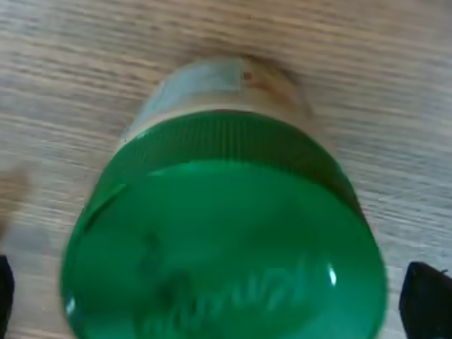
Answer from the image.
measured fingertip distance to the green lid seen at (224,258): 25 mm
